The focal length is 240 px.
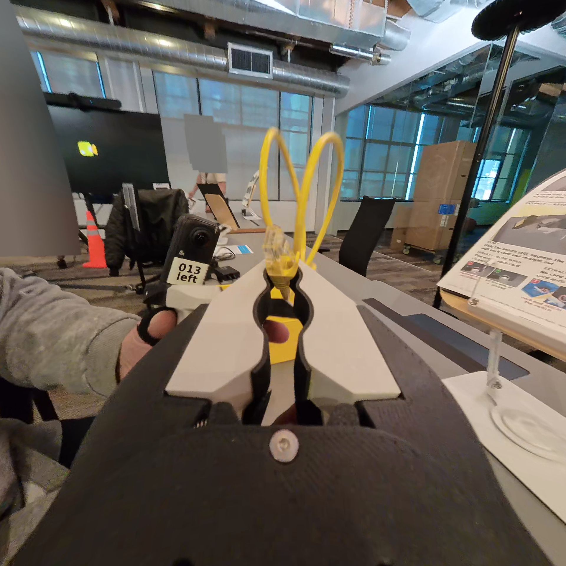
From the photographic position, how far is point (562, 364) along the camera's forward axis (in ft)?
5.003

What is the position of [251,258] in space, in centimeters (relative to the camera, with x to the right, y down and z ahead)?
(-16.5, -12.8, 124.7)

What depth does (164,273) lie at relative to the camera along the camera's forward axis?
25.2 centimetres

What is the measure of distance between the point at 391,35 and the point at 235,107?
2751 millimetres

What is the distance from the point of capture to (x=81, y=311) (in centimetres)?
27.5

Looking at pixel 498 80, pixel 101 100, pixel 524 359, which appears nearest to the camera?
pixel 524 359

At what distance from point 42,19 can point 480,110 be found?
5.725m

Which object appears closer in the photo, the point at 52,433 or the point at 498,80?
the point at 52,433

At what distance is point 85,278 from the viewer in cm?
280.6

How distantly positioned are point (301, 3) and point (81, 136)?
2933 mm

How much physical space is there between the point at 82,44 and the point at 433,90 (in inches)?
216.53

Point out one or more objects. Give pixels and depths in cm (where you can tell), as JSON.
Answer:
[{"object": "yellow block", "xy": [287, 352], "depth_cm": 47.3}, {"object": "yellow ethernet cord", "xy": [301, 189]}, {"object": "clear stand", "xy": [495, 357]}, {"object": "black pole", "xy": [470, 186], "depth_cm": 156.4}]

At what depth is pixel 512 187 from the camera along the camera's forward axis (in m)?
3.966

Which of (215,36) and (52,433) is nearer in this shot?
(52,433)

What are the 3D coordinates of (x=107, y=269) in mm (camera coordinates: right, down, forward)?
(-2289, -171, 3102)

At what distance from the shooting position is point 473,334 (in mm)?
594

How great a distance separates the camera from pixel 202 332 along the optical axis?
3.22 inches

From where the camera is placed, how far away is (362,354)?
0.244 ft
